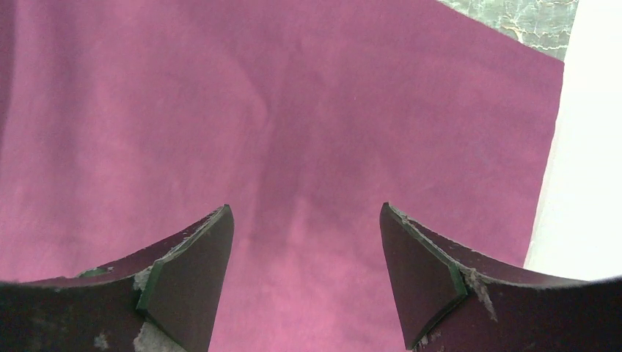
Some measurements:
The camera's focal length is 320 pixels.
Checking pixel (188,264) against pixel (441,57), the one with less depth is pixel (188,264).
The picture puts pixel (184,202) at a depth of 7.5 in.
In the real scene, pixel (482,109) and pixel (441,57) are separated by 2.0 in, point to point.
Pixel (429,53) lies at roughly 8.6 in from the camera.
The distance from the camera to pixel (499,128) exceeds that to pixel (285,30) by 1.8 in.
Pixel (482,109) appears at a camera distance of 9.2 in.
